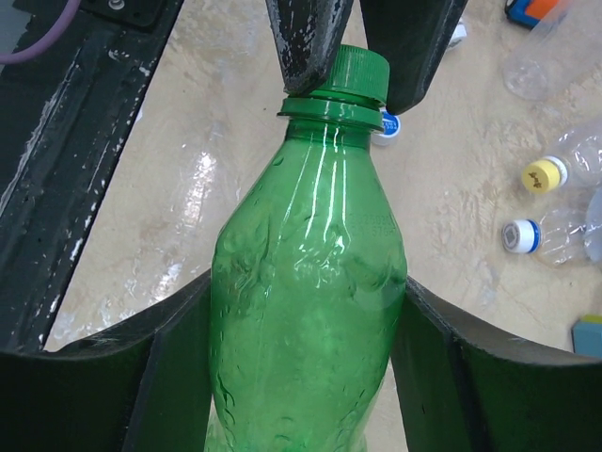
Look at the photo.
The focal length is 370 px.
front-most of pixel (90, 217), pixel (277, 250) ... pixel (277, 250)
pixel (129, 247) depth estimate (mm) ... 296
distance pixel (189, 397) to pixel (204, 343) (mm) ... 17
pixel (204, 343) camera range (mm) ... 114
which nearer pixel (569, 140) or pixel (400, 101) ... pixel (400, 101)
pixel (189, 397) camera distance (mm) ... 101
